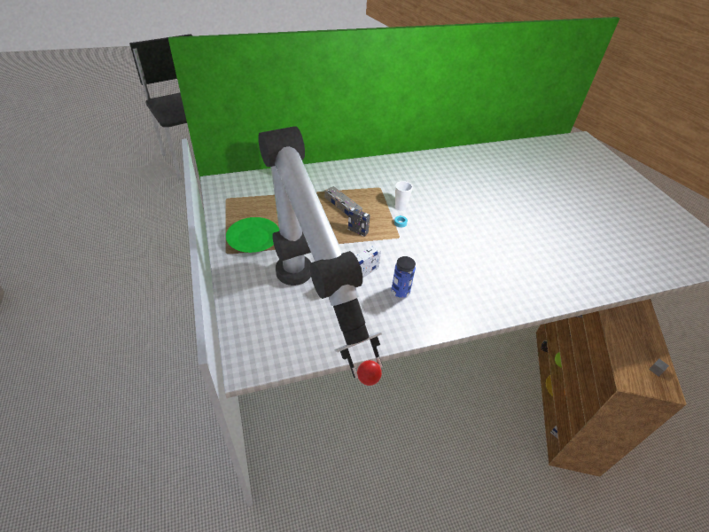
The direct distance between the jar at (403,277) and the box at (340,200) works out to 51 cm.
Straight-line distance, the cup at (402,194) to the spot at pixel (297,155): 65 cm.
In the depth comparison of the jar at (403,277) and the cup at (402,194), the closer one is the jar.
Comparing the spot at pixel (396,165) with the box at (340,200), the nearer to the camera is the box at (340,200).
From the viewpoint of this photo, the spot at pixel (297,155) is 122 cm away.
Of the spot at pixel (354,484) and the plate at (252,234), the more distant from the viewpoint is the spot at pixel (354,484).
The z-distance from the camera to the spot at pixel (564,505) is 192 cm.
